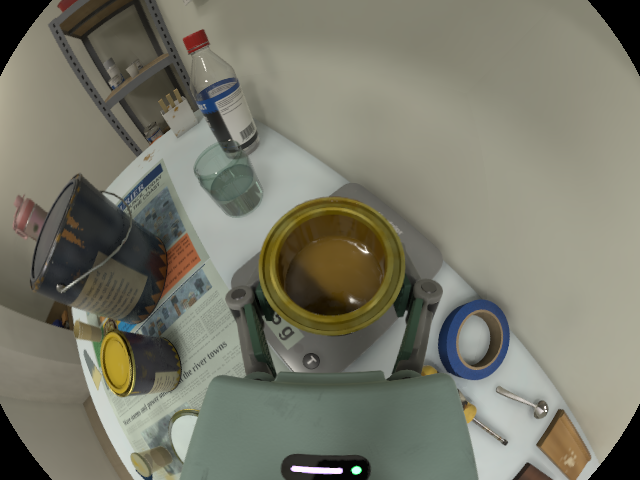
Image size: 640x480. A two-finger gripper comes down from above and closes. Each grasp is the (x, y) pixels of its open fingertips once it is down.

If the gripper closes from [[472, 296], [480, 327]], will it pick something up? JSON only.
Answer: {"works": false, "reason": "blocked"}

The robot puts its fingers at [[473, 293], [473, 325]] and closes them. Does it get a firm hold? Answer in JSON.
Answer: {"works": false, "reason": "blocked"}

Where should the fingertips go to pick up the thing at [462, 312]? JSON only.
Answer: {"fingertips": [[454, 394], [480, 345]]}

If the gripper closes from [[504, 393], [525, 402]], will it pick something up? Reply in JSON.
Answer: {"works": false, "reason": "finger_hits_object"}

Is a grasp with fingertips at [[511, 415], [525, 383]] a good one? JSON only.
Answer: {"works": true}

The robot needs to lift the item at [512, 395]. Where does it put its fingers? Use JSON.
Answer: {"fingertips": [[515, 409], [524, 390]]}

